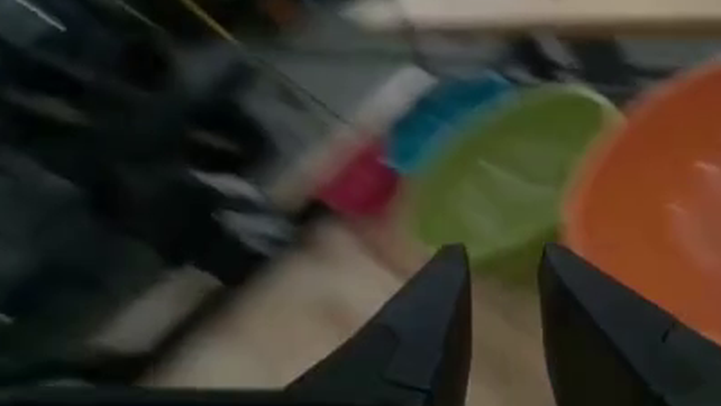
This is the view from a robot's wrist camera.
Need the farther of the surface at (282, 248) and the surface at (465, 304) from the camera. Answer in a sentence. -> Between the surface at (282, 248) and the surface at (465, 304), the greater distance from the camera belongs to the surface at (282, 248).
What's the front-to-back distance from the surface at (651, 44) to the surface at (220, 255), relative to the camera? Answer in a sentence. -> Seen from the camera, the surface at (220, 255) lies further off than the surface at (651, 44) by about 4.9 inches.
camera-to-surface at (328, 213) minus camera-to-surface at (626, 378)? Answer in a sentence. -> Seen from the camera, the surface at (328, 213) lies further off than the surface at (626, 378) by about 26.9 inches.
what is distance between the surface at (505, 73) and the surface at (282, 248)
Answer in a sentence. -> Going straight from the surface at (505, 73) to the surface at (282, 248) covers 13.6 inches.
